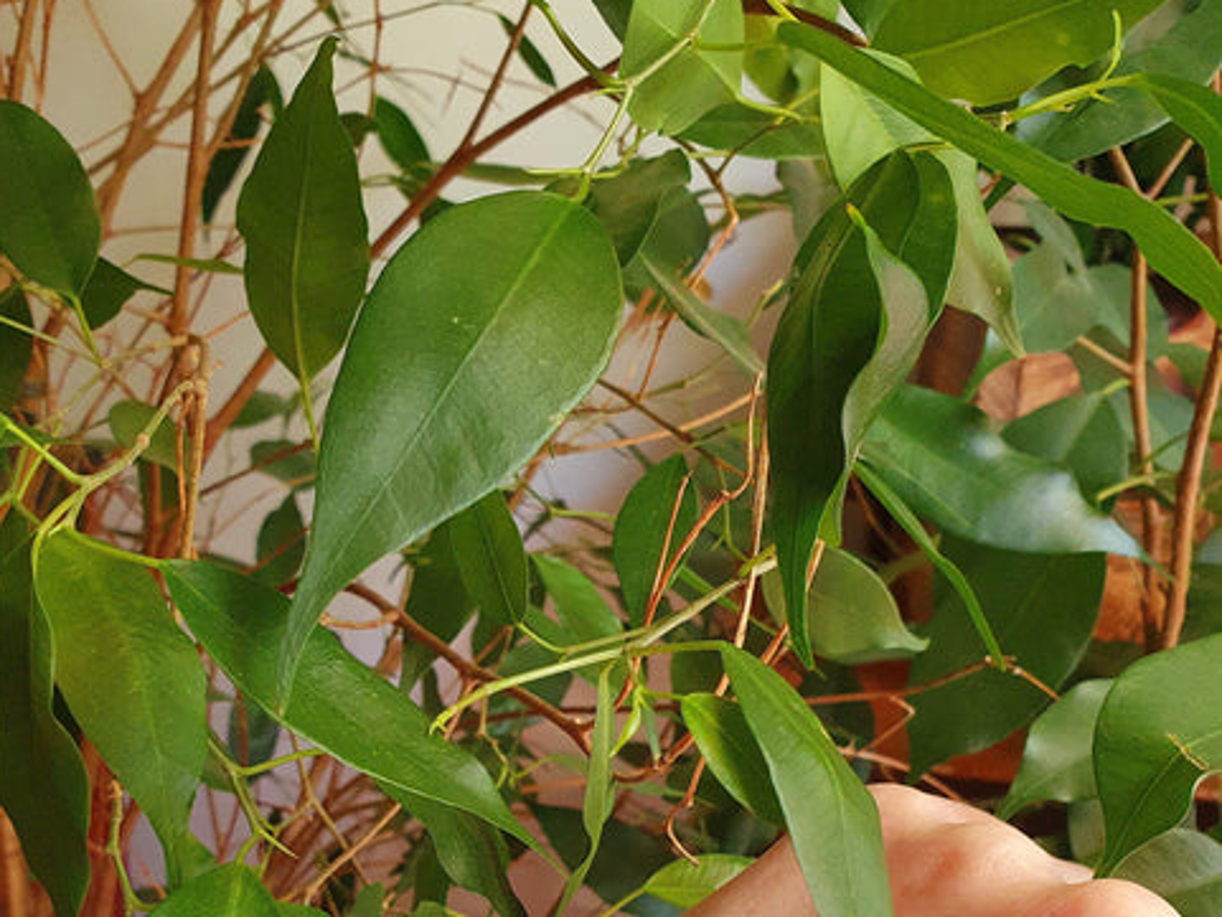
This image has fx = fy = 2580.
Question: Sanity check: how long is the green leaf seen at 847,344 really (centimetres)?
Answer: around 6.7 cm

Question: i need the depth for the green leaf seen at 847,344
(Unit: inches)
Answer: around 13.3 in

